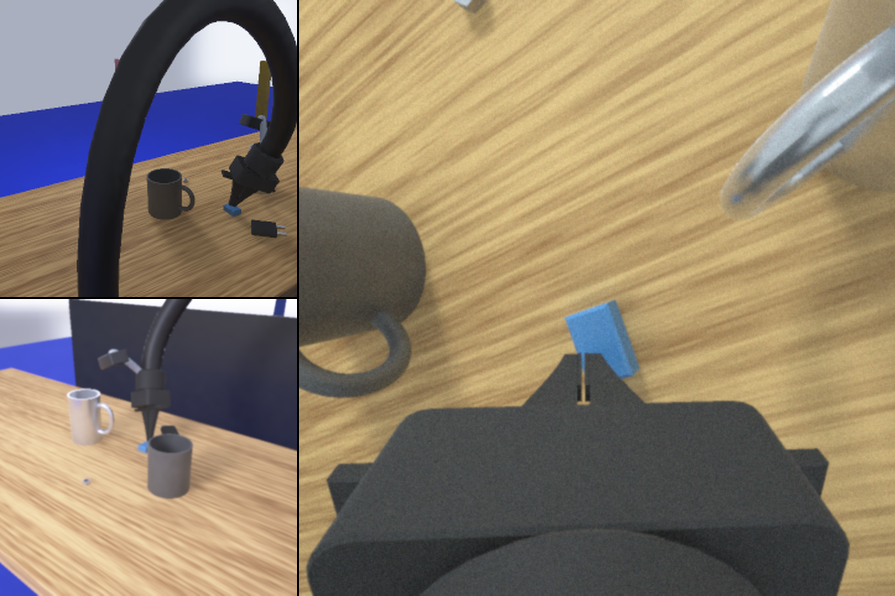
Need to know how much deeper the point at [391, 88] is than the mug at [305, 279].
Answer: 0.051 m.
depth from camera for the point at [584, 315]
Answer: 0.167 m.
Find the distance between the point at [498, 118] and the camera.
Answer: 0.186 m.
